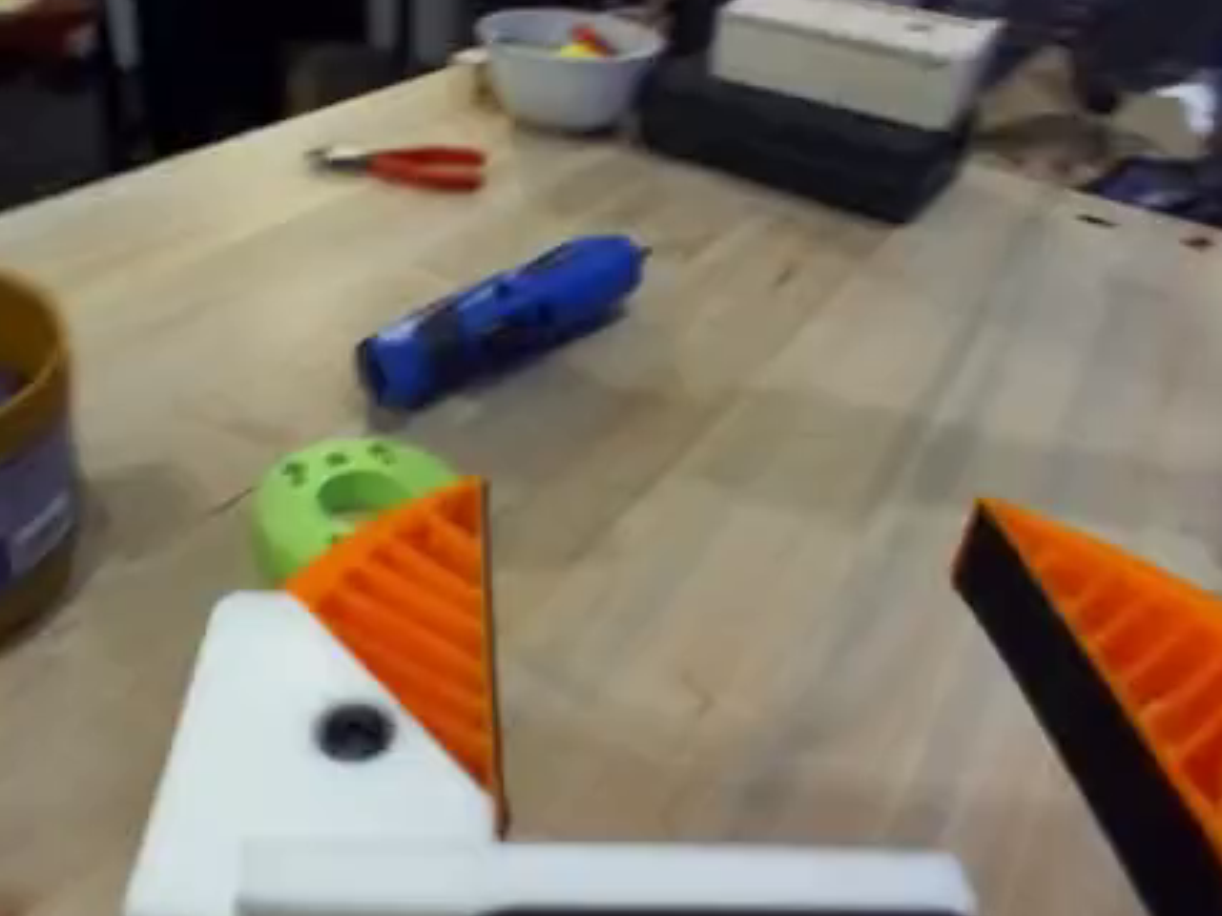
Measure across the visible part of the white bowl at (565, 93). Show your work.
Actual span: about 12.7 cm
Edges: (490, 70), (648, 70)
Span in the image = 648 - 490 = 158 px
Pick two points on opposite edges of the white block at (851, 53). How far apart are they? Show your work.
Actual span: about 19.9 cm
Edges: (715, 27), (979, 78)
Span in the image = sqrt((979 - 715)^2 + (78 - 27)^2) = 269 px
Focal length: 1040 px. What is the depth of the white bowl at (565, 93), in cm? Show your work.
Distance from the camera = focal length * actual span / span in the image = 1040 * 12.7 / 158 = 83.6 cm
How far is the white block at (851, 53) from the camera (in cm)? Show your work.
Distance from the camera = focal length * actual span / span in the image = 1040 * 19.9 / 269 = 76.9 cm
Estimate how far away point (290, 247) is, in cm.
65.7
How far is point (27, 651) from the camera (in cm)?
37.3
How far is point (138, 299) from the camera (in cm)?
58.9
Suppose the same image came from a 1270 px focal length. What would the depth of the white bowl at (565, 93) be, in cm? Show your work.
Distance from the camera = focal length * actual span / span in the image = 1270 * 12.7 / 158 = 102.1 cm
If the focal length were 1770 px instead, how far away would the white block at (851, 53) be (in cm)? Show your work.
Distance from the camera = focal length * actual span / span in the image = 1770 * 19.9 / 269 = 130.9 cm
